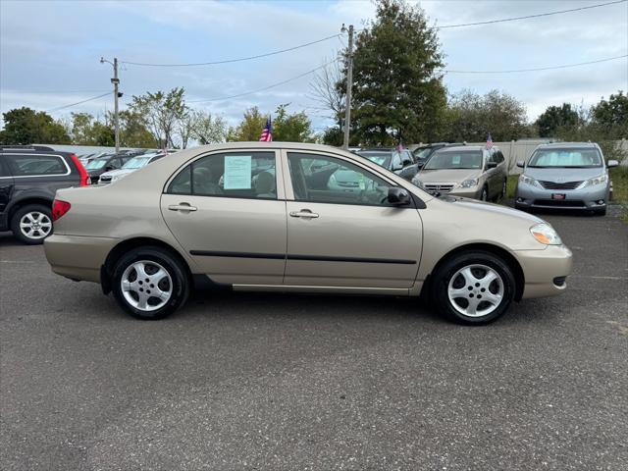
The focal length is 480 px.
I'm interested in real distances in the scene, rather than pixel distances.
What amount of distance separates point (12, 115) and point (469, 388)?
7289 centimetres

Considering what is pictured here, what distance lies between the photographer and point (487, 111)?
4319cm

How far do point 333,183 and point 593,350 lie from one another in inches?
96.4

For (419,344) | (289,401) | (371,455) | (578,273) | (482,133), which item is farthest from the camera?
(482,133)

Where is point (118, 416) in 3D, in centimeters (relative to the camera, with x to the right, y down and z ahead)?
(-115, 106, 282)

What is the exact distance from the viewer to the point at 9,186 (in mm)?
8102

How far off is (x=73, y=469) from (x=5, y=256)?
6.19 m

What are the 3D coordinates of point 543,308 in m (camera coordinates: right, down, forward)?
(2.24, 0.72, 4.71)

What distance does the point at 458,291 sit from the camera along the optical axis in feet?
13.7

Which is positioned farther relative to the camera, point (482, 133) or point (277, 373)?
point (482, 133)

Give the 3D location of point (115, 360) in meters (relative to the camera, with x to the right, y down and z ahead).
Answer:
(-1.48, 0.93, 3.57)

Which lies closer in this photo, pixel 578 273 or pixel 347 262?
pixel 347 262

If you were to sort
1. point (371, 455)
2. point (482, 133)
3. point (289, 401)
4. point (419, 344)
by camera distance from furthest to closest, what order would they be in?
point (482, 133) > point (419, 344) > point (289, 401) > point (371, 455)

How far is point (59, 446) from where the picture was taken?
253 centimetres

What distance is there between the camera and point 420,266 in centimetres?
415

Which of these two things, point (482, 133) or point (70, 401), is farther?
point (482, 133)

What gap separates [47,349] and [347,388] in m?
2.40

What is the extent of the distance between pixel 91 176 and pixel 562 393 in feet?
65.0

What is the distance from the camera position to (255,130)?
42.6 metres

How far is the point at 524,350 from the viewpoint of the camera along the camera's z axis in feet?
12.2

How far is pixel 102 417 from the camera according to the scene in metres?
2.81

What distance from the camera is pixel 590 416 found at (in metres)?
2.81

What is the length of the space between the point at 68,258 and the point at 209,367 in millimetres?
1873
